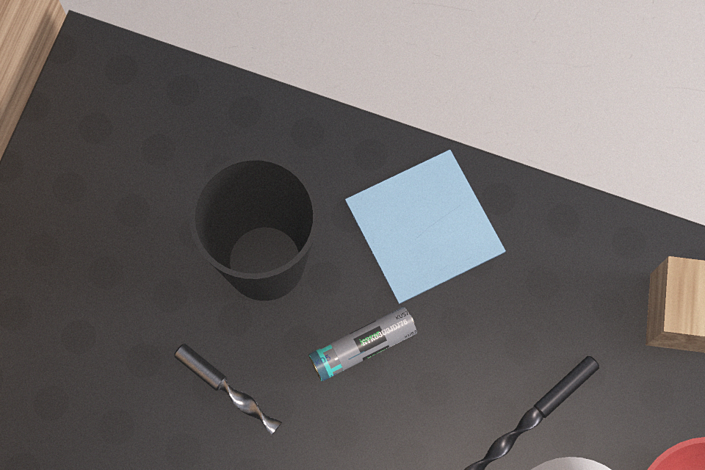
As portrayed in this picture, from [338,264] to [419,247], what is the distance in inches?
2.04

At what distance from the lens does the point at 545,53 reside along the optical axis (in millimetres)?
1764

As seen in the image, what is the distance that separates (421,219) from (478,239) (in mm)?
37

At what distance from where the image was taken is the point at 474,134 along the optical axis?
5.681 ft

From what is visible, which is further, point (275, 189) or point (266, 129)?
point (266, 129)

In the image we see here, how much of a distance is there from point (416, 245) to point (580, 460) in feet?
0.69

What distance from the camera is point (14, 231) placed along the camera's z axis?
79.1cm

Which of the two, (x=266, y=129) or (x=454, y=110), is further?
(x=454, y=110)

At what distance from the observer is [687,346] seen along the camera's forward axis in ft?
2.50

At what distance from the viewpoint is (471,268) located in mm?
787

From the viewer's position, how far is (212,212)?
2.366ft

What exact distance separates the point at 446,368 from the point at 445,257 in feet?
0.23

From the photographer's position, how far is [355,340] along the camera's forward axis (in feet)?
2.48

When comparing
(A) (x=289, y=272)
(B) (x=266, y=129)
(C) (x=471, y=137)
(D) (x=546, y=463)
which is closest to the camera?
(D) (x=546, y=463)

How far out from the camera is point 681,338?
743 millimetres

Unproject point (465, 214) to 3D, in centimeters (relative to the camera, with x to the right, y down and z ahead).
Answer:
(7.1, -1.3, 79.4)

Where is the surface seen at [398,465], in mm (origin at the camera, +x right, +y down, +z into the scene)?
(27, 138, 755)
